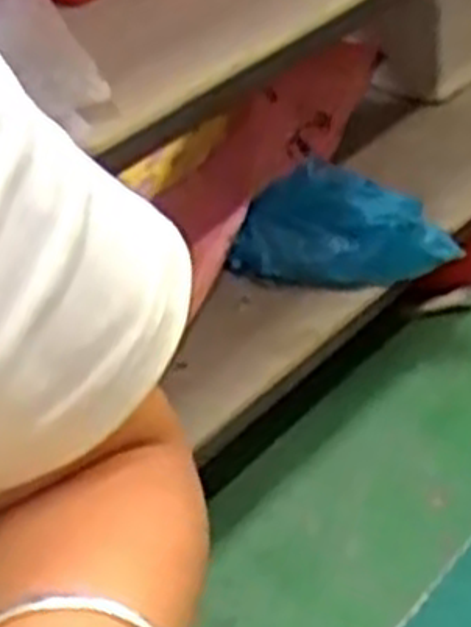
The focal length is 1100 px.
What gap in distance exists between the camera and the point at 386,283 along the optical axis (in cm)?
137.5

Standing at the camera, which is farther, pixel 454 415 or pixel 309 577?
pixel 454 415

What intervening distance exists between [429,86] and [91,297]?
150.6cm

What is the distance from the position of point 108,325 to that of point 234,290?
1.14 m

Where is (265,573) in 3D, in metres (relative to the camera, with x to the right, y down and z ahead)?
(0.038, 0.326, 1.362)

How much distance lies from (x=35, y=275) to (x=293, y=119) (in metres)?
1.29

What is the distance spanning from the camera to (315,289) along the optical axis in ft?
4.55

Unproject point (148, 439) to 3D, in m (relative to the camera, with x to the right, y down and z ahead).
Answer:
(-0.028, 0.042, 0.366)

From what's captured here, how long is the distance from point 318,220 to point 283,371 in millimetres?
193

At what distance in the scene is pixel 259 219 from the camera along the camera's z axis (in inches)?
54.89

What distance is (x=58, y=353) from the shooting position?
0.29m

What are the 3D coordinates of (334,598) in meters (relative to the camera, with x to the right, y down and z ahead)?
(0.122, 0.353, 1.337)

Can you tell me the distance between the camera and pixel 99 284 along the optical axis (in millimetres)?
295

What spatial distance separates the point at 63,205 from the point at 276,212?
1.10 meters

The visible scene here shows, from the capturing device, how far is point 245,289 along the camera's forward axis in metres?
1.43

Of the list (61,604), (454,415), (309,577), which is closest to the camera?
(61,604)

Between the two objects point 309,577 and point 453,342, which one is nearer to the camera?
point 309,577

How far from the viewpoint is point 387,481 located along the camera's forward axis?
4.923 ft

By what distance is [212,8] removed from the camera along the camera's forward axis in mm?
1300

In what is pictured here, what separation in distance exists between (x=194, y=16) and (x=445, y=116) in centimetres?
53.9

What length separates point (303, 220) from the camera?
137.3 cm

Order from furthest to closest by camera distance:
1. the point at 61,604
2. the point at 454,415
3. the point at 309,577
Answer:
the point at 454,415 > the point at 309,577 > the point at 61,604
